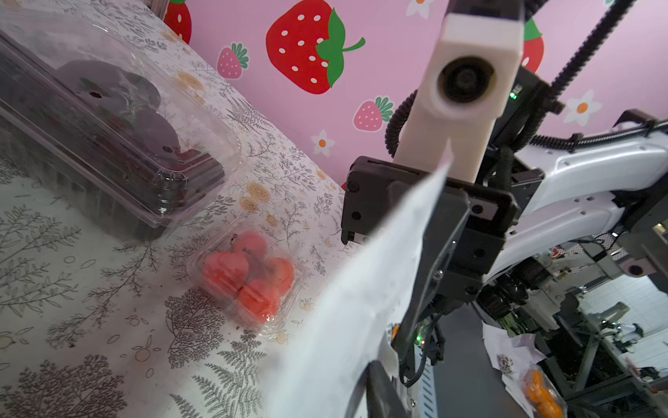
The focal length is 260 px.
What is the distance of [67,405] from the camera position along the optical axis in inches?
6.16

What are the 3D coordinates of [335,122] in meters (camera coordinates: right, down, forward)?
(0.003, -0.190, 0.631)

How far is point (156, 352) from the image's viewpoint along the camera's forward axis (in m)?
0.200

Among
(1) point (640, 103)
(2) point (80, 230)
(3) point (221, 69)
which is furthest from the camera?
(3) point (221, 69)

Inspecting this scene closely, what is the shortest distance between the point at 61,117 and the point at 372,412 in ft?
0.879

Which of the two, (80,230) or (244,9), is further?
(244,9)

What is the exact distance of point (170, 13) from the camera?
0.651 metres

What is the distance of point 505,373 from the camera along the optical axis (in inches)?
20.18

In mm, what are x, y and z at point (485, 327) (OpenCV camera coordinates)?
(349, 256, 585)

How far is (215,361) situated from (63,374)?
0.297 ft

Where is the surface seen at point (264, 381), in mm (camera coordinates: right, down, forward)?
(-62, 144, 232)

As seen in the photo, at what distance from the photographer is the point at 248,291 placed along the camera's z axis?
0.774 feet

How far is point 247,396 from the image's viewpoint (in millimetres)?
216

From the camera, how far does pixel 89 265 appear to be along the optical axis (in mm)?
211

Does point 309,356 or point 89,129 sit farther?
point 89,129

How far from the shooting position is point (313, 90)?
2.039 feet

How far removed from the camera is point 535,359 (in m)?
0.591

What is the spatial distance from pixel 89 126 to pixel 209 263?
127mm

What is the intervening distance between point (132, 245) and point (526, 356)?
773 millimetres

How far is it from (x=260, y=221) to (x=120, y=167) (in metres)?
0.179

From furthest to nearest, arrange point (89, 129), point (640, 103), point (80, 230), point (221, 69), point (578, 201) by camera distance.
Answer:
1. point (221, 69)
2. point (640, 103)
3. point (578, 201)
4. point (80, 230)
5. point (89, 129)

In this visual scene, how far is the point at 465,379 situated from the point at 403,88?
1.744 feet

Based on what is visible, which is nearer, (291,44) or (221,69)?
(291,44)
